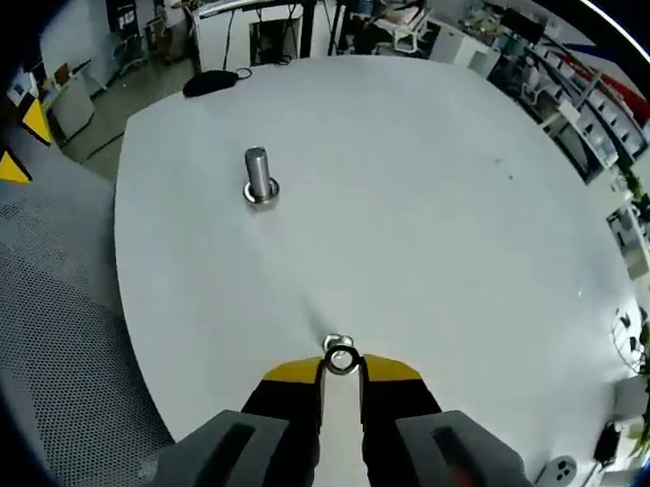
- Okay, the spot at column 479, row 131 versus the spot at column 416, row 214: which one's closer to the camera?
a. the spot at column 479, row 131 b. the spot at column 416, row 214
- b
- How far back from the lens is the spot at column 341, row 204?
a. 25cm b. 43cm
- a
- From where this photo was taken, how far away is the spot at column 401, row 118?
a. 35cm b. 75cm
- a
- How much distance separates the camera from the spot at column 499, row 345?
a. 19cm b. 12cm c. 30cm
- a
